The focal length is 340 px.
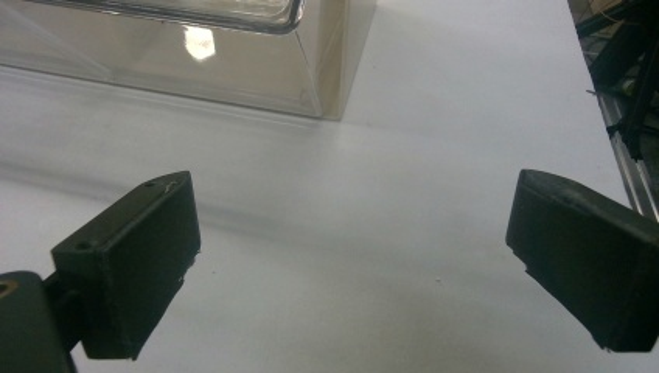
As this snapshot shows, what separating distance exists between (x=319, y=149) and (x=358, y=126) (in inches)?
1.03

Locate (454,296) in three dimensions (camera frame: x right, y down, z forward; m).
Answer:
(0.049, 0.043, 0.130)

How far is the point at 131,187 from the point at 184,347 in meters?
0.079

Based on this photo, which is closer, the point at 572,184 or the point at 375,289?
the point at 572,184

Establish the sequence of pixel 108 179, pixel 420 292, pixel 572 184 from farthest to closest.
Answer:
pixel 108 179 → pixel 420 292 → pixel 572 184

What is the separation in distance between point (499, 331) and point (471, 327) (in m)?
0.010

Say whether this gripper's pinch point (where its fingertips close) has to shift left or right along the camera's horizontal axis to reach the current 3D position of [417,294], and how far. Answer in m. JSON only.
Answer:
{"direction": "right", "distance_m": 0.025}

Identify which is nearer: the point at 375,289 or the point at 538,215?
the point at 538,215

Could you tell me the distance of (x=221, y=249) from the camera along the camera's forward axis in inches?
5.56

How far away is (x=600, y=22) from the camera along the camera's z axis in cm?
106.9

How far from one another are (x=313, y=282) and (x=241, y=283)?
1.11 inches

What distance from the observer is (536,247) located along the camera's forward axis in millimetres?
84

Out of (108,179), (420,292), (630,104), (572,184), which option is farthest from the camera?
(630,104)

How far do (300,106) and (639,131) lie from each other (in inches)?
51.06

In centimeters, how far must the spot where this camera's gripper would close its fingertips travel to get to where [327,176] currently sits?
5.2

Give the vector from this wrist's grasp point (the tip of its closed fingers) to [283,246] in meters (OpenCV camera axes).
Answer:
(-0.028, 0.019, 0.030)

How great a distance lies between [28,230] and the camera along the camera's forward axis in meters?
0.146

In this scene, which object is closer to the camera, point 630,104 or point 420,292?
point 420,292

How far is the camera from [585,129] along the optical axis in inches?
7.02

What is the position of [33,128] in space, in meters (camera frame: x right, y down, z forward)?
(-0.159, -0.031, 0.180)

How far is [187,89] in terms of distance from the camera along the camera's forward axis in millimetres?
190

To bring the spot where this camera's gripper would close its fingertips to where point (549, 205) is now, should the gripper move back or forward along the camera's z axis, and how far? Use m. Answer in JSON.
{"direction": "back", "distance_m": 0.033}

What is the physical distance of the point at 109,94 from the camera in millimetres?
195

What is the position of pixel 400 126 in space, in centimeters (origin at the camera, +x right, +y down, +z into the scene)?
(3.8, -3.2, 18.0)

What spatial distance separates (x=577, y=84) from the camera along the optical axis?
7.80 inches

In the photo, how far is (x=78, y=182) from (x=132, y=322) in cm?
12.8

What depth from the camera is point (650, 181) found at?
40.05 inches
